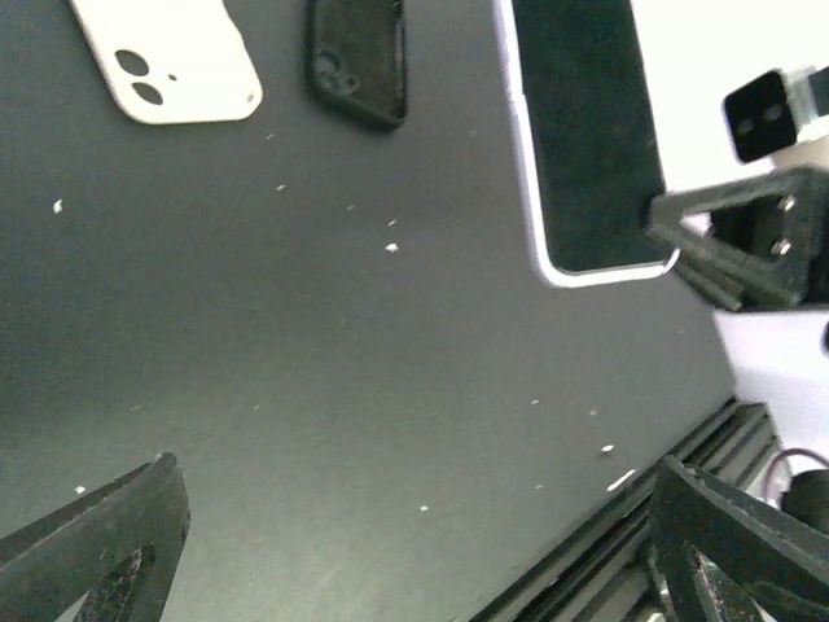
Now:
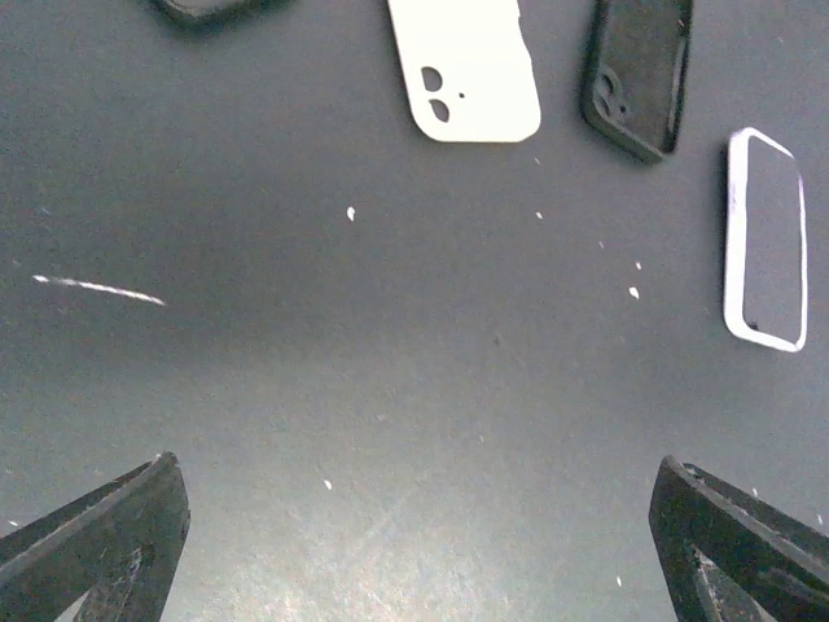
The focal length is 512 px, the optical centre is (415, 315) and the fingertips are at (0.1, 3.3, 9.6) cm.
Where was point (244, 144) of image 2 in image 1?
out of view
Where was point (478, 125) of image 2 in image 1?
[197, 105]
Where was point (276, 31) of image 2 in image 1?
out of view
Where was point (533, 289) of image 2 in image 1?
[286, 258]
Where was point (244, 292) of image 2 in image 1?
out of view
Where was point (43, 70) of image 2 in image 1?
out of view
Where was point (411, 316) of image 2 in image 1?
[151, 301]
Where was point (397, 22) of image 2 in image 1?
[80, 8]
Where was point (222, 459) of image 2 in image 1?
out of view
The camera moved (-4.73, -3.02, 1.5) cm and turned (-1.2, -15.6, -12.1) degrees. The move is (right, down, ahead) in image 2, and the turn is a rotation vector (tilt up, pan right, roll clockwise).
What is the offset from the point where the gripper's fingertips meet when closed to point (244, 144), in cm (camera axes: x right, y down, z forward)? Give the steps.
Same point in image 1: out of view, so can't triangulate
Depth ≈ 21.5 cm
Right of the camera = (x - centre x) × depth / focal length = (244 - 415) × 21.5 / 512 = -7.2 cm
Down from the camera = (y - centre y) × depth / focal length = (144 - 315) × 21.5 / 512 = -7.2 cm
Offset = (right, down, depth) - fingertips = (-7.2, -7.2, 21.5) - (0.1, 3.3, 9.6) = (-7.3, -10.5, 11.9) cm
Between the fingers? no
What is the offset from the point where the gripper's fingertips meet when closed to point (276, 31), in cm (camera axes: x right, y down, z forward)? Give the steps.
Same point in image 1: out of view, so can't triangulate
Depth ≈ 22.8 cm
Right of the camera ≈ -6.3 cm
Down from the camera ≈ -12.8 cm
Offset = (right, down, depth) - fingertips = (-6.3, -12.8, 22.8) - (0.1, 3.3, 9.6) = (-6.4, -16.1, 13.2) cm
Between the fingers? no
